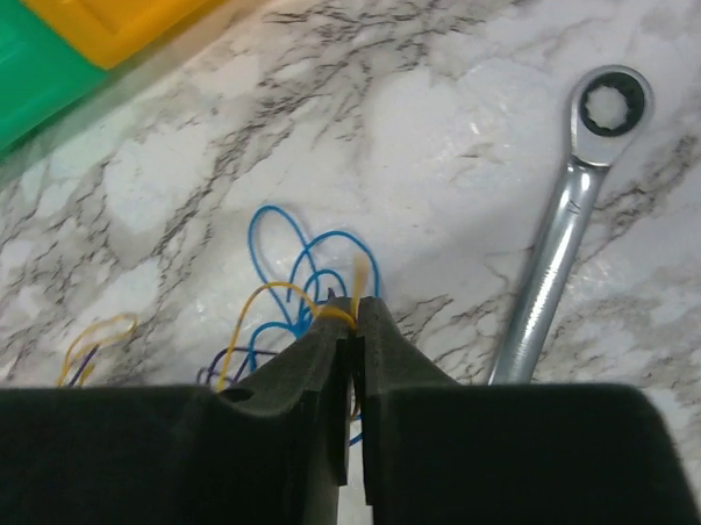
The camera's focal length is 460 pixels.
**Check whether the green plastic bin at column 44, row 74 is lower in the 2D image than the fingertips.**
No

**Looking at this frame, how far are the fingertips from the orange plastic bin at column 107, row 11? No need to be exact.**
15 cm

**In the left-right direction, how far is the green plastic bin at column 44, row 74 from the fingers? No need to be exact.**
Left by 13 cm

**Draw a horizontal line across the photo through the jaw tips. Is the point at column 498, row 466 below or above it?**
Below

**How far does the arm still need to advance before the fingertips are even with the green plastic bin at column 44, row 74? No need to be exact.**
10 cm

